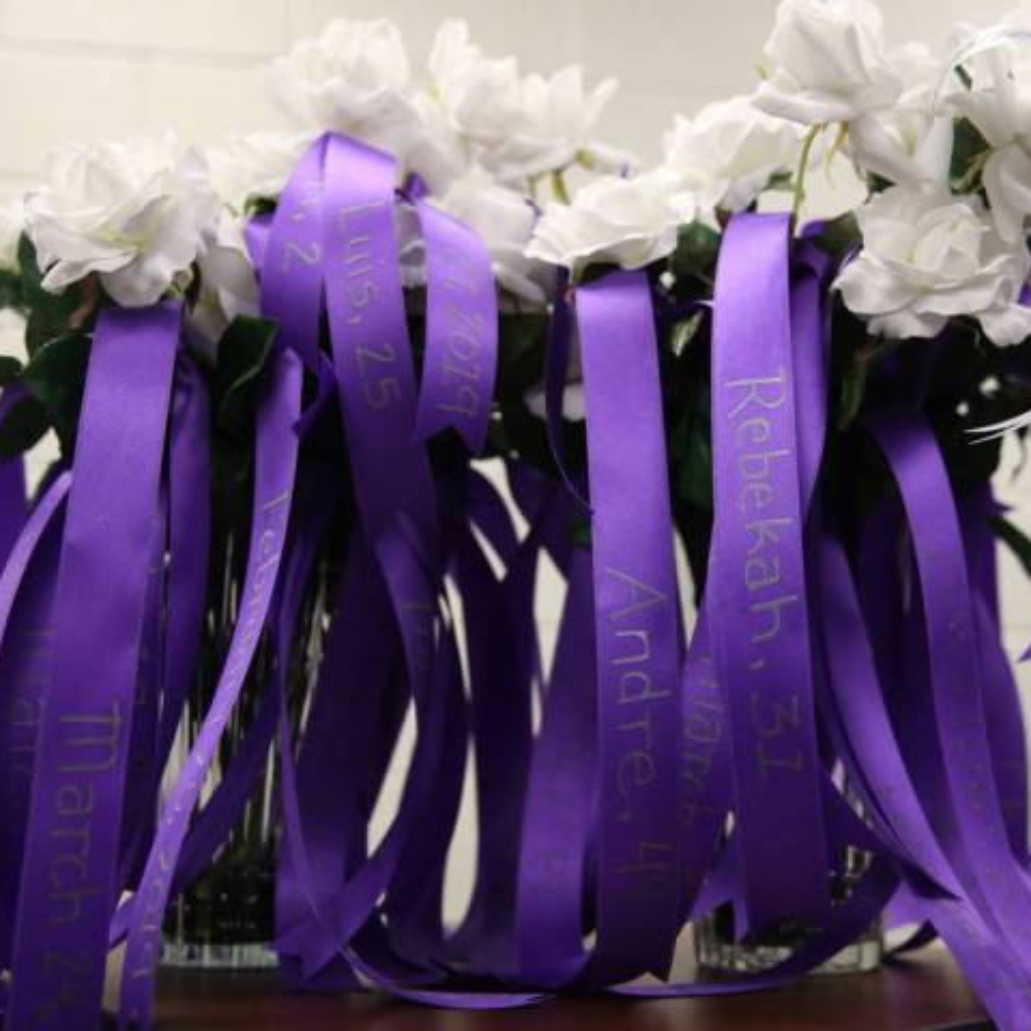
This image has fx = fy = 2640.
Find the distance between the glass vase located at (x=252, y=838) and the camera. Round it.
124 centimetres from the camera.
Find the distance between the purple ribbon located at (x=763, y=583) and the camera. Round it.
108 centimetres from the camera.
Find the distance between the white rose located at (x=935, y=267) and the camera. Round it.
111 centimetres from the camera.
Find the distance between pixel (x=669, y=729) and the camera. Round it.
109 centimetres from the camera.
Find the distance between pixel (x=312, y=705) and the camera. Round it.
123 centimetres from the camera.
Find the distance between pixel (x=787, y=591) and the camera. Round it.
108 centimetres from the camera.
